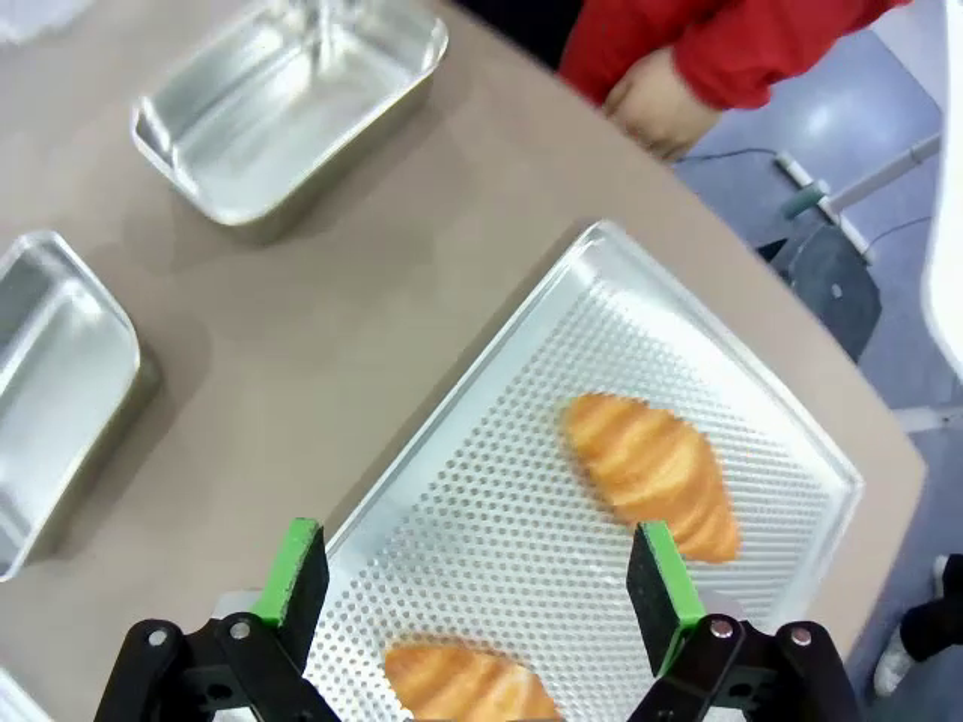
> Not the length, the width: how wide is the bread at (653, 467)?
A: 106 mm
B: 170 mm
C: 66 mm
C: 66 mm
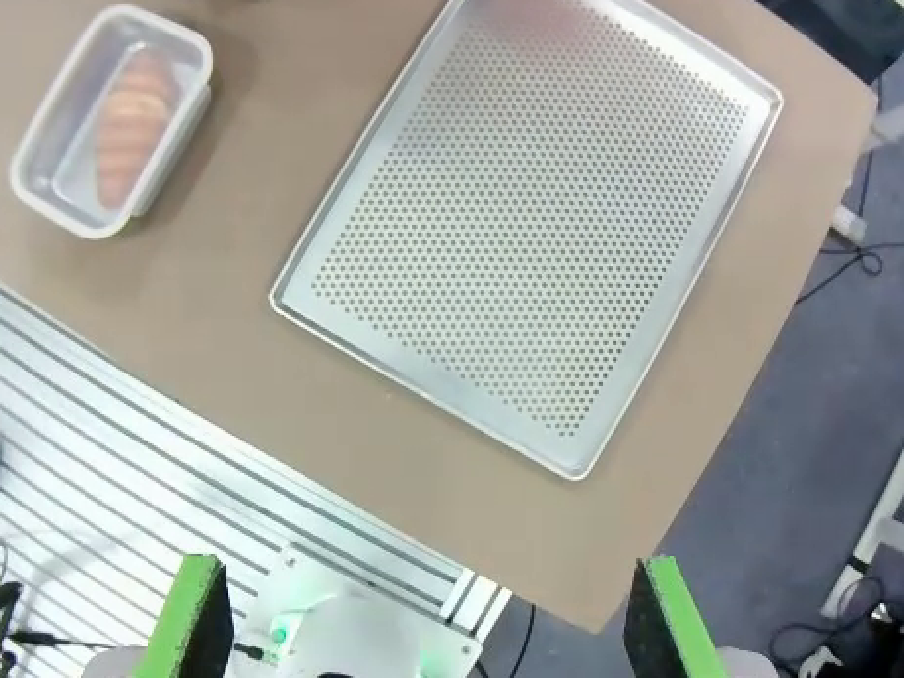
> Not the length, the width: how wide is the perforated tray?
A: 308 mm
B: 622 mm
C: 153 mm
D: 1257 mm
A: 308 mm
